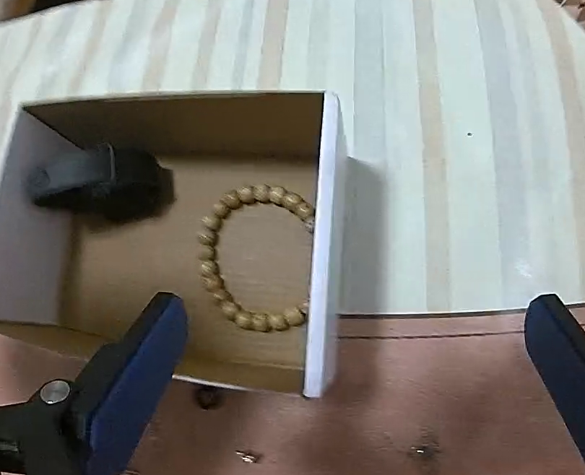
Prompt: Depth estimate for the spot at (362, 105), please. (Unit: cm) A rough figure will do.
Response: 24

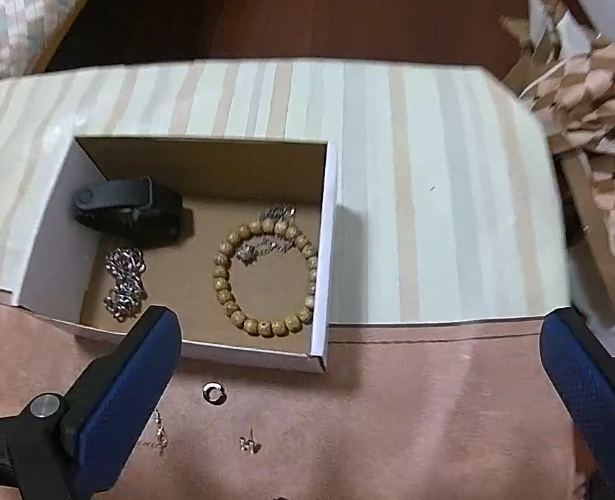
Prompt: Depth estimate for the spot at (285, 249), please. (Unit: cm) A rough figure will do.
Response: 29

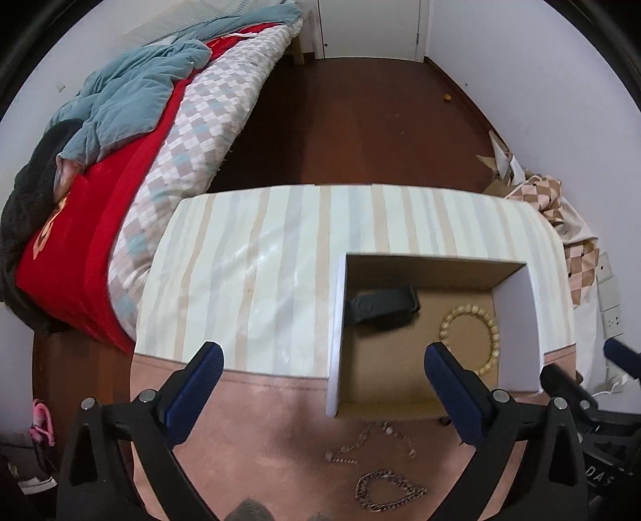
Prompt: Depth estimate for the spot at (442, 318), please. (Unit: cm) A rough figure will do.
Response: 22

